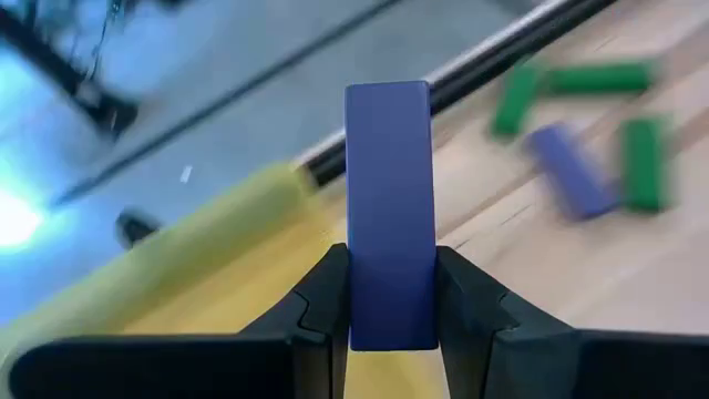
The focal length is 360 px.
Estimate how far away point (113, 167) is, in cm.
172.0
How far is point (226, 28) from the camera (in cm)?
202.6
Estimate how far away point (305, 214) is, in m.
0.292
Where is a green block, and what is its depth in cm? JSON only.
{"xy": [644, 129], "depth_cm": 25.8}
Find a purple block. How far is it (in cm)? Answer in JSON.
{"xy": [388, 123], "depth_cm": 10.0}
